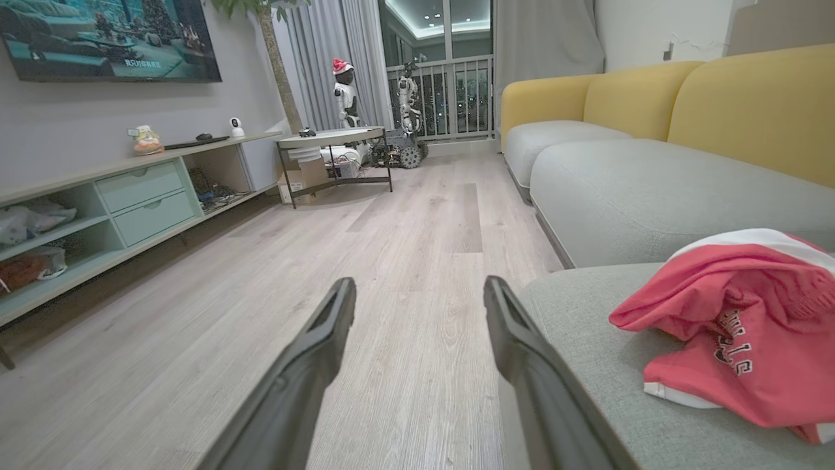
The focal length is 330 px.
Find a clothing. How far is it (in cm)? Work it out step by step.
Position in the image: (738, 296)
Opposite edges: (722, 234), (722, 407)
Size in the image = 407 - 234 = 173 px
True size: about 14.4 cm
Depth = focal length * true size / size in the image = 330 * 14.4 / 173 = 27.5 cm
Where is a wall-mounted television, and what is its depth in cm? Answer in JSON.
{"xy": [74, 40], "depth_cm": 139.3}
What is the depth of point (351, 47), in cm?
346.7
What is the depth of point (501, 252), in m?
1.344
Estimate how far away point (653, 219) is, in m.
0.670
